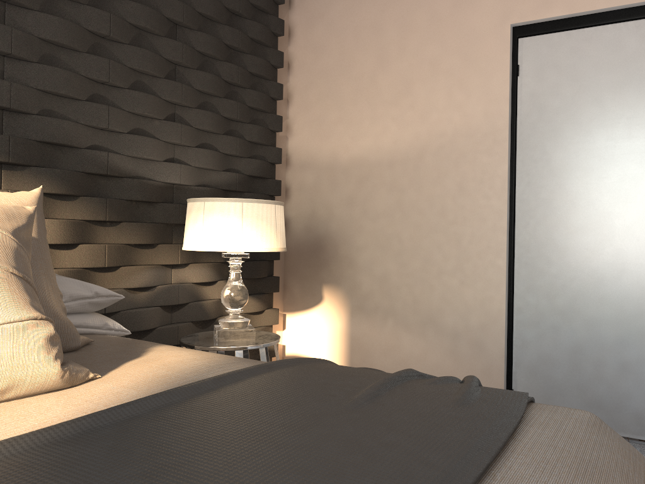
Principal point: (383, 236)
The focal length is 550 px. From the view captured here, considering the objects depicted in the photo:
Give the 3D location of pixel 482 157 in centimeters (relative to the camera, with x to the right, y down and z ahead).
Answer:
(54, -43, 300)

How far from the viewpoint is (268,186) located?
337 cm

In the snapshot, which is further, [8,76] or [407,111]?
[407,111]

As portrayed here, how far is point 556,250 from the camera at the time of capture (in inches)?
113

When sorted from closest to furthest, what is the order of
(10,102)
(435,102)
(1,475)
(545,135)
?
(1,475)
(10,102)
(545,135)
(435,102)

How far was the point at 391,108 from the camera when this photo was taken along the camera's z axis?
10.7ft

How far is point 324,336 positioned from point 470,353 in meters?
0.96

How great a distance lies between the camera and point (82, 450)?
30.9 inches

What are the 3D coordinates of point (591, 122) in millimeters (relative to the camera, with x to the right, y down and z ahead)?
(1045, -573, 2787)

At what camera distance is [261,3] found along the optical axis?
3.25 meters

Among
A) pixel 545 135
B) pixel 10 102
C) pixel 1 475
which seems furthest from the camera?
pixel 545 135

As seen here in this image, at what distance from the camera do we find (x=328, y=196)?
3.47 m

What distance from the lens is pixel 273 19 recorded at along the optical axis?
3382mm

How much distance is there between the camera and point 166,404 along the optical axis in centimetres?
99

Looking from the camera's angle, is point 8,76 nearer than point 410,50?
Yes

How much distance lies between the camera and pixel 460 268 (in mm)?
3051

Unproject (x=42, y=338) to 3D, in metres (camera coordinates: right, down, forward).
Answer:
(-0.67, 0.20, 1.08)

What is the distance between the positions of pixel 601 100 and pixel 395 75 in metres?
1.16

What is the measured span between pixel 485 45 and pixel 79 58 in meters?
1.97

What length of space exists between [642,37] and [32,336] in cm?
277

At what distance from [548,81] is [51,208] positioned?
2390 mm

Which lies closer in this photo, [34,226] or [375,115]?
[34,226]

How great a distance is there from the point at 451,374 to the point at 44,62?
2.41 m
